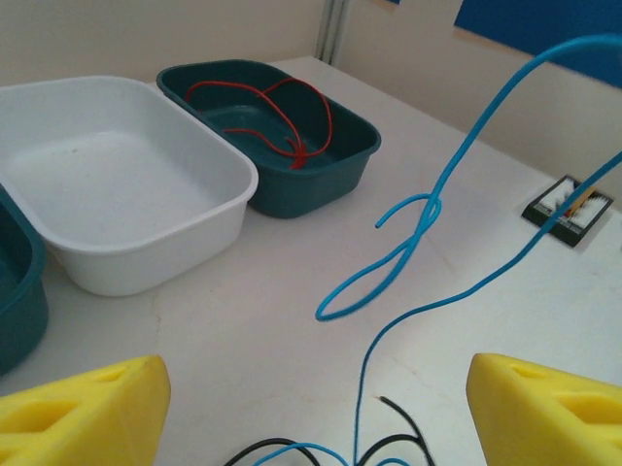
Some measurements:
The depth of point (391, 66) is 72.4 cm.
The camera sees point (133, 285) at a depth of 27.0 cm.
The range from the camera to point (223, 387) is 24.4 cm.
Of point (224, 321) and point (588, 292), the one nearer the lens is point (224, 321).
